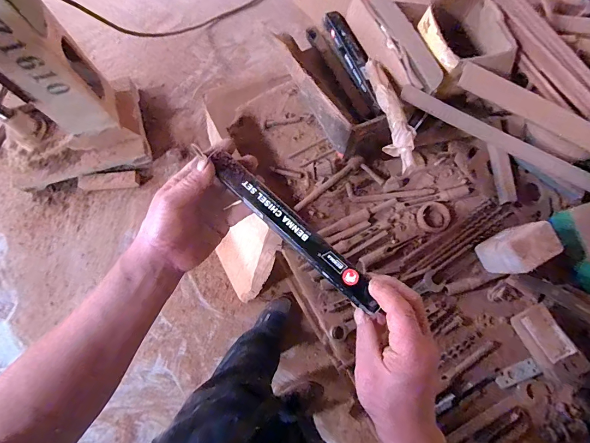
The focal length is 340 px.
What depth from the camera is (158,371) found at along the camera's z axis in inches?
49.24

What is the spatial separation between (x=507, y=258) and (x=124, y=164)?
1.367 m

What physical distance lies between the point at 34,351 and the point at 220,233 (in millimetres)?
201

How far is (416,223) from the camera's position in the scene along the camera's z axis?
2.012 ft

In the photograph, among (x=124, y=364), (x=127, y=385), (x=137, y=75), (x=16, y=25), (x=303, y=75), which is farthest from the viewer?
(x=137, y=75)

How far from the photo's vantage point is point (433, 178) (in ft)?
2.076

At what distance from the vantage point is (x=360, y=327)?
32.3cm

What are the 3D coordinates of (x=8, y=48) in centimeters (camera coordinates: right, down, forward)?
(-73.0, -44.2, 87.9)

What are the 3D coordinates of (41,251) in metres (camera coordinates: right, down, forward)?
(-0.976, 0.115, 1.327)

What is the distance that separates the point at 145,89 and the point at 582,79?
4.942 feet

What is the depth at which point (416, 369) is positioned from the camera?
0.925 feet

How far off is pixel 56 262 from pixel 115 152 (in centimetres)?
48.5

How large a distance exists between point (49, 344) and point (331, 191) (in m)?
0.457

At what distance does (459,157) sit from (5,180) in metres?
1.642

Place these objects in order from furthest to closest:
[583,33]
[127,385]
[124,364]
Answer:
[127,385], [583,33], [124,364]

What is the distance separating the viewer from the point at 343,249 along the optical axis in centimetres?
58.6

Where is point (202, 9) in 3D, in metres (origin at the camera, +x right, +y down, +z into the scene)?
(-0.432, -0.992, 1.609)

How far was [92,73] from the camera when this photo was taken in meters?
1.119

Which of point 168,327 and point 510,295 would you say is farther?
point 168,327

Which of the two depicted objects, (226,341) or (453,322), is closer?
(453,322)

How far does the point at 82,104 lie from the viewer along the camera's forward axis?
1.165 metres

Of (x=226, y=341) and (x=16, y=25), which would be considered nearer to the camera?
(x=16, y=25)

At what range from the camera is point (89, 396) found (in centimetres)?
33.5
